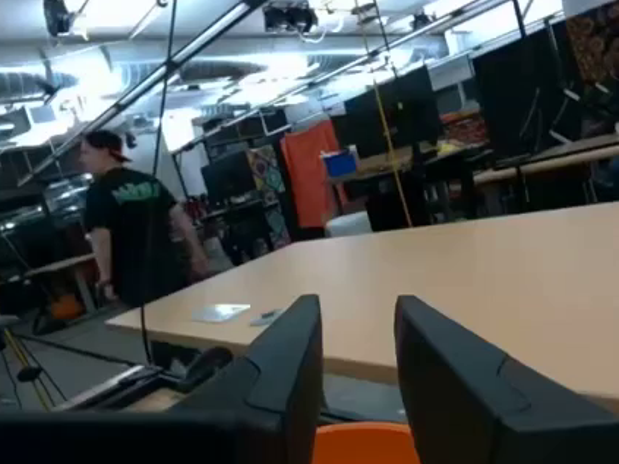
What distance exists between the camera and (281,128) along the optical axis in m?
5.64

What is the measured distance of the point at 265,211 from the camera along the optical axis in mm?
4415

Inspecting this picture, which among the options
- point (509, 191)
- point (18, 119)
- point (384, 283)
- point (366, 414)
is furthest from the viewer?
point (18, 119)

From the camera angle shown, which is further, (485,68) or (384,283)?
(485,68)

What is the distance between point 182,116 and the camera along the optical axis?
17.863ft

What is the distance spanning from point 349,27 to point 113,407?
18.037 ft

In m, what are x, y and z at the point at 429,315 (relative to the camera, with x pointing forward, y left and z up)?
(0.096, -0.024, -0.017)

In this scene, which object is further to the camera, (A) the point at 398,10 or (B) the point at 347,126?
(A) the point at 398,10

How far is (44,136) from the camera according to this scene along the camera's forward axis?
516.4 centimetres

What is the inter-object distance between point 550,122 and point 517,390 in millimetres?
3396

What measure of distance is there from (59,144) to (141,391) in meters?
5.29

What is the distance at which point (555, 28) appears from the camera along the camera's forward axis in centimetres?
295.2

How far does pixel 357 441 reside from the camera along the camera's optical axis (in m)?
0.33

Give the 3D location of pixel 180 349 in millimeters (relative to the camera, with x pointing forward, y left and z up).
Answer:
(958, 260, -236)

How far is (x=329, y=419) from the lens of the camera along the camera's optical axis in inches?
20.21

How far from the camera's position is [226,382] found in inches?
2.62

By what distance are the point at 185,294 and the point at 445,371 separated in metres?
1.31

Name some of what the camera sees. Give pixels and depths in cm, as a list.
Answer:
- person (141,239): 233.5 cm
